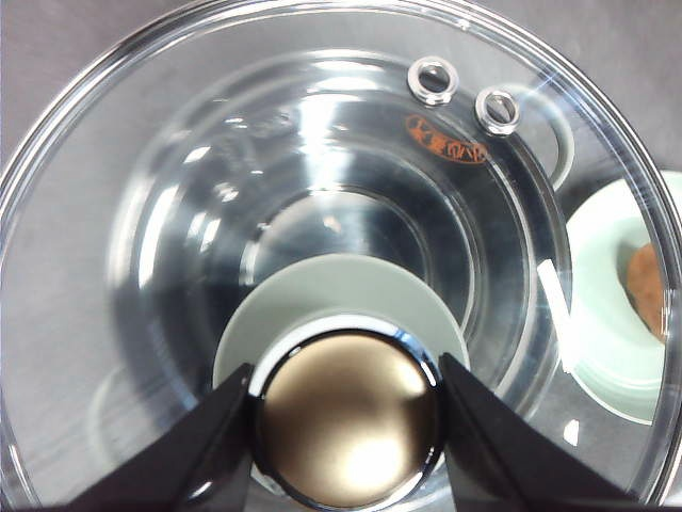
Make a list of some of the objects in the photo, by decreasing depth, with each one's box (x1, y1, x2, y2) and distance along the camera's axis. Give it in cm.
light green plate: [567, 172, 682, 425], 39.9 cm
light green plate: [213, 254, 469, 386], 10.7 cm

